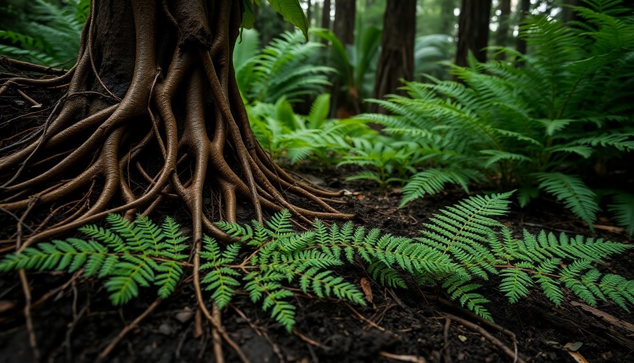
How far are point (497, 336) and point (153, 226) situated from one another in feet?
4.99

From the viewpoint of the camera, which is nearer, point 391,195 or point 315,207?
point 315,207

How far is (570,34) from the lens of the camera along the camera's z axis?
265cm

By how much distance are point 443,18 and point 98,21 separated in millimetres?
20075

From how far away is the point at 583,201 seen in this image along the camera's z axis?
236 cm

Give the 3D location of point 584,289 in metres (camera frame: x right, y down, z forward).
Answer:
(1.16, 0.47, 1.33)

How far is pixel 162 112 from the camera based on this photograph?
1.66 meters

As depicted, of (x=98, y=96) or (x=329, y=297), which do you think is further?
(x=98, y=96)

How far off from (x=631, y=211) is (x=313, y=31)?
572cm

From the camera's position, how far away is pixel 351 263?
1529 millimetres

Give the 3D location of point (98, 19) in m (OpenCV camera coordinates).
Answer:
(-1.27, -0.94, 1.78)

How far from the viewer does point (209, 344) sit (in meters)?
1.00

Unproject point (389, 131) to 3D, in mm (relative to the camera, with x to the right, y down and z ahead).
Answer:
(773, -531, 3271)

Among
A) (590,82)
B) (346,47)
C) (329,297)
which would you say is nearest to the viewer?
(329,297)

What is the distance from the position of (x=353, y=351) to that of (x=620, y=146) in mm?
2481

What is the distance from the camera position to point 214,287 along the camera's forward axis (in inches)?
44.7

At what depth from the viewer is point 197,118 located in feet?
5.84

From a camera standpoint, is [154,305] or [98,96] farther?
[98,96]

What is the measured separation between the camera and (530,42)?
2742 mm

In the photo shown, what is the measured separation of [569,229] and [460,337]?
79.5 inches

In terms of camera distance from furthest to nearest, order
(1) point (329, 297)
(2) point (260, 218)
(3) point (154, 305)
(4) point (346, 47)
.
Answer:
(4) point (346, 47)
(2) point (260, 218)
(1) point (329, 297)
(3) point (154, 305)

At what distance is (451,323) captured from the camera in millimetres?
1341

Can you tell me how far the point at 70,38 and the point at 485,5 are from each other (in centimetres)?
674
